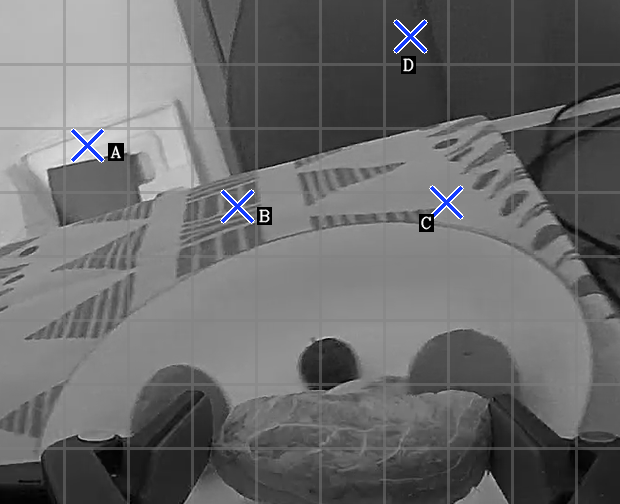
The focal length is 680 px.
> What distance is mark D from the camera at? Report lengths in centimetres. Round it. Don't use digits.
Seventy-four centimetres
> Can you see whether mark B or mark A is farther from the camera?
Mark A
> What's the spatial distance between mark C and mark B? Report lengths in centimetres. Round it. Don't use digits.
Fifteen centimetres
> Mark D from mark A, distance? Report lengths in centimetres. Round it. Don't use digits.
One hundred twenty centimetres
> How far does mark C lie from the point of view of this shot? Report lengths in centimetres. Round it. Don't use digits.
Forty centimetres
